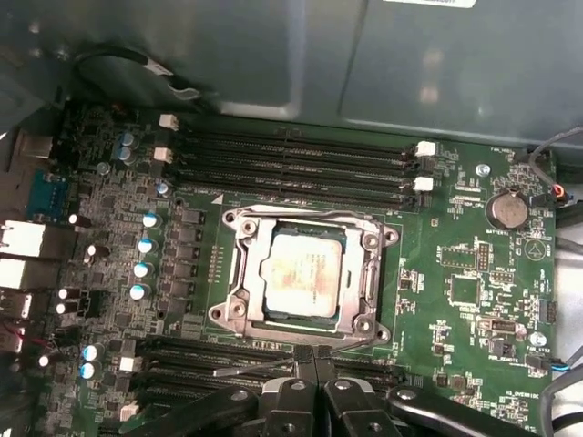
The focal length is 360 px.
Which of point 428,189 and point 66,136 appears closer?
point 428,189

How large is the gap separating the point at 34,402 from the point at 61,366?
0.94 inches

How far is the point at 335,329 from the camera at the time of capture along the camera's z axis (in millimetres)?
197

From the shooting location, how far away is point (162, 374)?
0.649ft

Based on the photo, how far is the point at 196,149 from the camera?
0.217 meters

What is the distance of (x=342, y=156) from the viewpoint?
0.216 metres

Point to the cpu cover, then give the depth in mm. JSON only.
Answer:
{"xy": [259, 263], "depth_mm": 203}

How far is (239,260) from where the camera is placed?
0.674 feet

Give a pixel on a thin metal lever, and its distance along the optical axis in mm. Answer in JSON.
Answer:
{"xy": [251, 368], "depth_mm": 193}

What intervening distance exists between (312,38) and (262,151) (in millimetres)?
81

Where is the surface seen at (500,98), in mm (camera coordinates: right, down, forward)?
(101, -59, 171)

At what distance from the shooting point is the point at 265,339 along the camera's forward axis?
0.665ft

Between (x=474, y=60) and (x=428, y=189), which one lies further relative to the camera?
(x=428, y=189)

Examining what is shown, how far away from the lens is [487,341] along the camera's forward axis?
201 mm

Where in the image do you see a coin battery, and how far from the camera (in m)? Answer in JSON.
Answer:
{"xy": [505, 209], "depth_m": 0.205}

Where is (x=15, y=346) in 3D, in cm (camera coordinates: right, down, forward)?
(-14.6, 6.6, 19.0)

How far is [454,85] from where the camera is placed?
165 millimetres

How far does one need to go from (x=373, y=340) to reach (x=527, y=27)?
15.8cm

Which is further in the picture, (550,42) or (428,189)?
(428,189)

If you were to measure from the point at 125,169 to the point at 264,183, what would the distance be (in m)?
0.086
